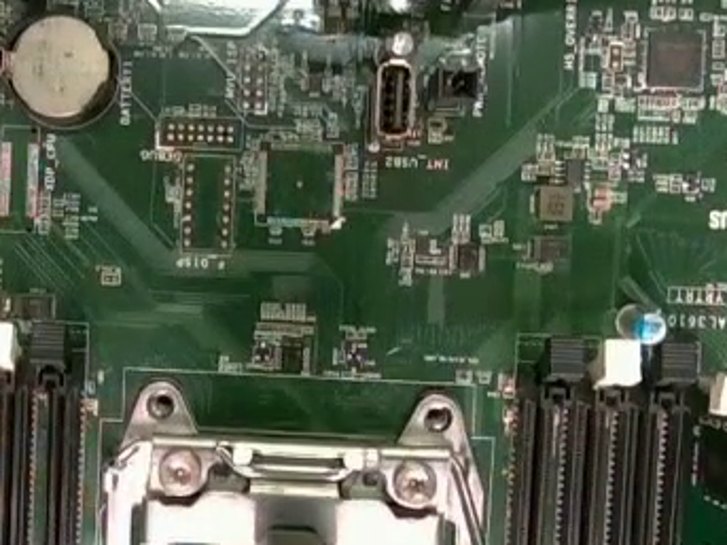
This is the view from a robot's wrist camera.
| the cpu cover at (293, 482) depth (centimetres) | 16.4 |
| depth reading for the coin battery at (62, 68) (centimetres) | 15.8 |
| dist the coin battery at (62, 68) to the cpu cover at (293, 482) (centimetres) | 9.3 |
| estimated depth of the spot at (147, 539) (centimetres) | 16.0 |
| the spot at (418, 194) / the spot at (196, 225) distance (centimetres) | 4.5 |
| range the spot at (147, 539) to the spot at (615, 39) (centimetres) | 13.7 |
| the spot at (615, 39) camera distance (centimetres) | 17.7 |
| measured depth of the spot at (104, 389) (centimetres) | 16.5 |
